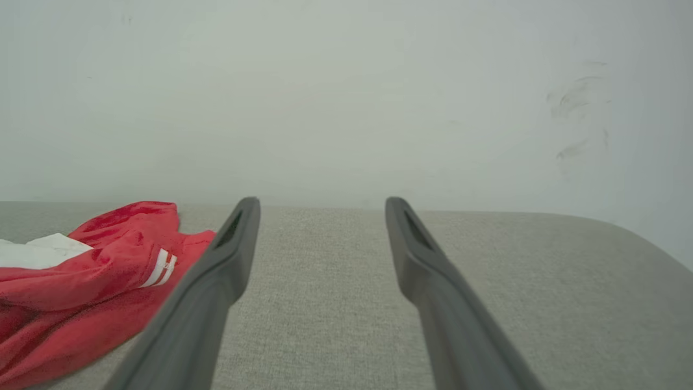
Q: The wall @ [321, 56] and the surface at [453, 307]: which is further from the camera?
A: wall @ [321, 56]
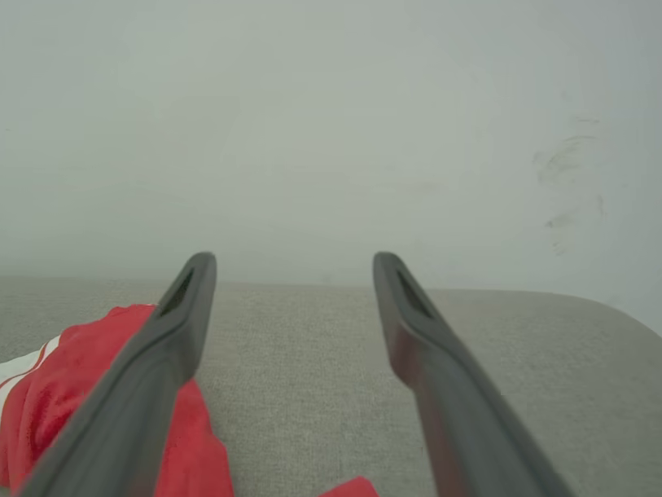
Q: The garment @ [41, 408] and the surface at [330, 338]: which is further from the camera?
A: surface at [330, 338]
